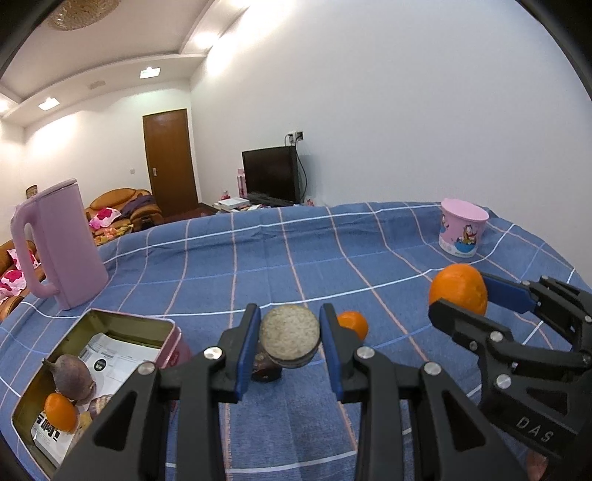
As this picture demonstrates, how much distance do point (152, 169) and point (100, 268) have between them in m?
3.972

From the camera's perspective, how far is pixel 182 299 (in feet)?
0.924

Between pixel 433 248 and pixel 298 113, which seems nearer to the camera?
pixel 433 248

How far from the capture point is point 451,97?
25.12 inches

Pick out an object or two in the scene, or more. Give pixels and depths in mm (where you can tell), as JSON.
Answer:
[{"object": "small orange", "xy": [353, 324]}, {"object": "purple-brown fruit", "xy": [70, 376]}, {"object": "pink cup", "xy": [463, 231], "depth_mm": 304}, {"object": "pink jug", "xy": [61, 244]}, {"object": "blue checked cloth", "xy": [296, 259], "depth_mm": 362}, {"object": "open pink tin", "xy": [168, 326], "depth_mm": 179}]

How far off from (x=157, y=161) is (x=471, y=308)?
4.428 metres

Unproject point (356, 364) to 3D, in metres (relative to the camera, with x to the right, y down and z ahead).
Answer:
(0.025, 0.041, 0.074)

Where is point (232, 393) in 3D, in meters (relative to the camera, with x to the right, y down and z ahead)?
(-0.019, 0.047, 0.064)

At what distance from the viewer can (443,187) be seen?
0.870 meters

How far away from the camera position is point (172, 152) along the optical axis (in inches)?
136.78

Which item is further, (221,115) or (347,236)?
(221,115)

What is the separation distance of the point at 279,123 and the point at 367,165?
92.2 cm

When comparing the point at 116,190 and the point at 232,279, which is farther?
the point at 116,190

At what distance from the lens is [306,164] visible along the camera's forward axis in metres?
1.605

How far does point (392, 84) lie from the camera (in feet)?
2.766

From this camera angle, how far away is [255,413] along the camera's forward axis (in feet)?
0.462

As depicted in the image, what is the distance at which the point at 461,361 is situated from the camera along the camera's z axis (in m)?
0.148

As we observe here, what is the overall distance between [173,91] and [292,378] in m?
4.765
